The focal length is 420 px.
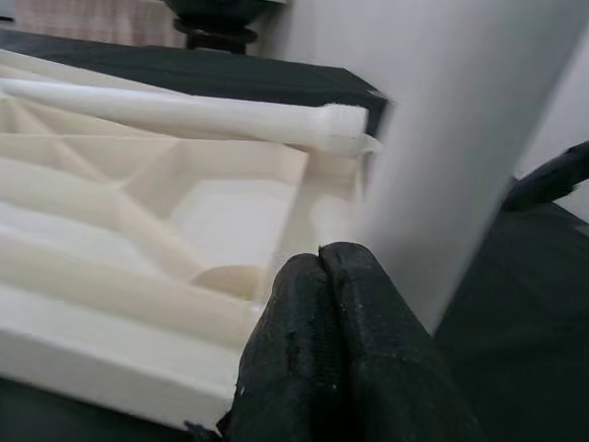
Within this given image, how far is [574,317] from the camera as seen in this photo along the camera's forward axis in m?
0.33

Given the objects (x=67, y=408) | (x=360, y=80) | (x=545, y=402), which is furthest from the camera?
(x=360, y=80)

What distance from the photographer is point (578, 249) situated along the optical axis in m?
0.45

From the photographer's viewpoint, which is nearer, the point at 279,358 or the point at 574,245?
the point at 279,358

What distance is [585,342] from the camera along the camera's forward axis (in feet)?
1.01

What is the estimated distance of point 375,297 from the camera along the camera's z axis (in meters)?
0.07

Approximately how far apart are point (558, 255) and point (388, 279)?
43.3cm

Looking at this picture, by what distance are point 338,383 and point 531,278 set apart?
0.38m

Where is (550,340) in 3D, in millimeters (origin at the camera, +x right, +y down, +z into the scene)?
(187, 87, 301)

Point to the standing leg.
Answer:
[474,128]

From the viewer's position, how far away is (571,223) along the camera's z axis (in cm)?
50.5

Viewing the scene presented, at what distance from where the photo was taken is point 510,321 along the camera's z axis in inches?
12.31

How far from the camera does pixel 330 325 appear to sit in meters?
0.07

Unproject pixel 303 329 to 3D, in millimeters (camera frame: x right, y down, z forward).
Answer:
(1, 17, 65)

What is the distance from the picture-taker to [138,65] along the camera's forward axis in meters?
0.86

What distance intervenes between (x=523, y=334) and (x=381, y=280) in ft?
0.92

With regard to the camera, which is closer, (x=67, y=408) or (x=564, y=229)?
(x=67, y=408)

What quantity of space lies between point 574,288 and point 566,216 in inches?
7.03
